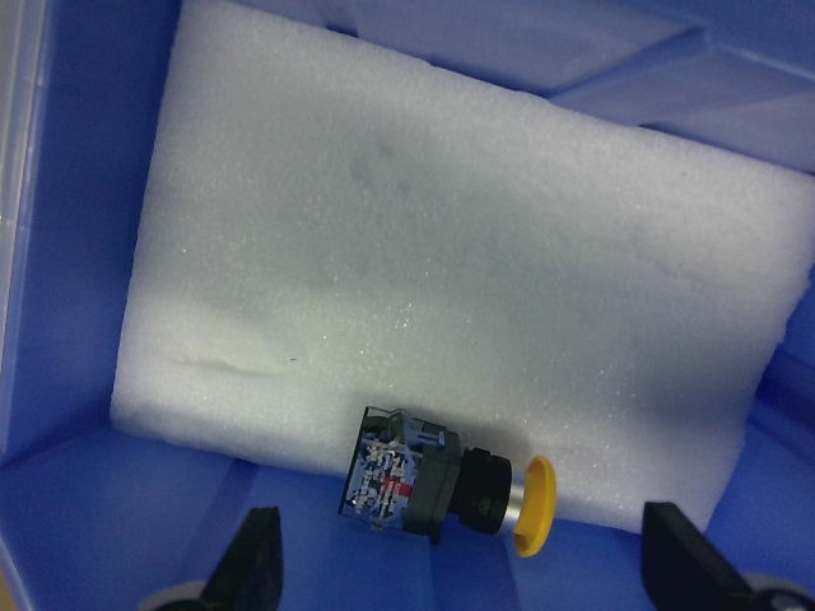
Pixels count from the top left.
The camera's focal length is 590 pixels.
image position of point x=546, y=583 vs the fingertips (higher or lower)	Lower.
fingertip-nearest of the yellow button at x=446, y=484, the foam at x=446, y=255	The yellow button.
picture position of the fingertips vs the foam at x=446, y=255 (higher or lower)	Lower.
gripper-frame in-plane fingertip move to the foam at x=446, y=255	0.1 cm to the right, 7.0 cm up.
